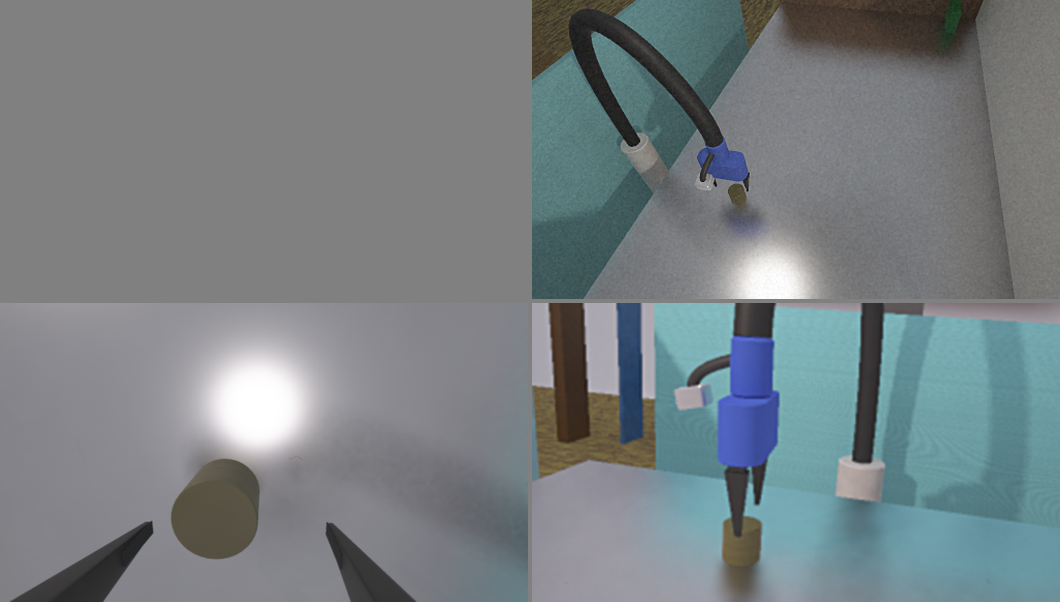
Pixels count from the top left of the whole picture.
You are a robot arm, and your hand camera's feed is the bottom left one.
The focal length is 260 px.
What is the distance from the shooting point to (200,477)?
0.446 feet

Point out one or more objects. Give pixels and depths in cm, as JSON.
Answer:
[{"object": "cylinder", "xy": [217, 510], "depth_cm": 13.1}]

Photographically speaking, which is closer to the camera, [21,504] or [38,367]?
[38,367]

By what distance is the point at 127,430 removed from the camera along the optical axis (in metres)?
0.17

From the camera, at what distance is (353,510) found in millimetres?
177

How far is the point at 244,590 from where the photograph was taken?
0.19 meters

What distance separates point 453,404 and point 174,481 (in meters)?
0.18

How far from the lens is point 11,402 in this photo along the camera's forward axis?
6.33 inches

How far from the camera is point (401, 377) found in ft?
0.51

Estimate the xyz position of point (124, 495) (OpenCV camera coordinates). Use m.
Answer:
(-0.094, 0.029, 0.175)

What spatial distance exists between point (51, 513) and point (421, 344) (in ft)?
0.86

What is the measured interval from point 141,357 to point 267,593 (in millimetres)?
181

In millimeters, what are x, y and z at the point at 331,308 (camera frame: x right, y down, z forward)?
(39, -82, 148)

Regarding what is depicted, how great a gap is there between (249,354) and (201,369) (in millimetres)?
30

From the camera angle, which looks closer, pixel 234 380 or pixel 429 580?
pixel 234 380

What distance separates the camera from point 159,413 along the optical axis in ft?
0.53

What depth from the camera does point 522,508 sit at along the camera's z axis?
0.18 m
